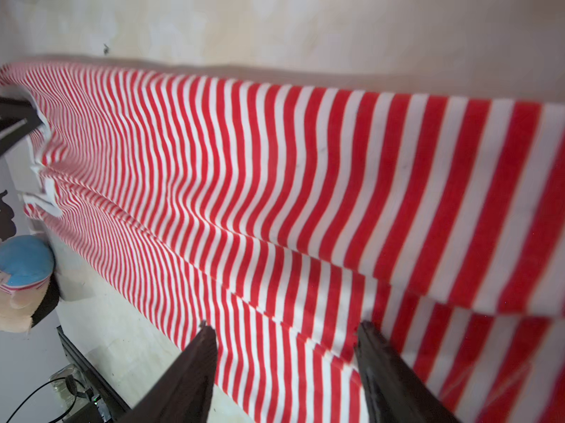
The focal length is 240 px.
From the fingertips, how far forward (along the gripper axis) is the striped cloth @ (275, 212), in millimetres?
34

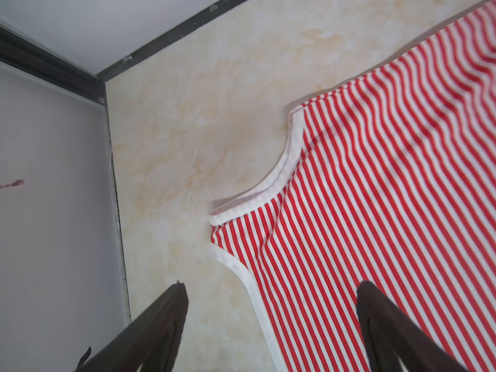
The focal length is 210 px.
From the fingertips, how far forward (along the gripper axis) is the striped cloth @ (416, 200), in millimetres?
111

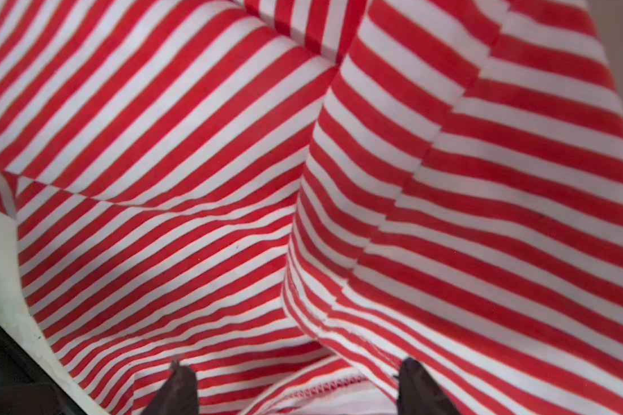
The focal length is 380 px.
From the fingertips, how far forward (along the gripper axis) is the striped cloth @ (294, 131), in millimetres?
51

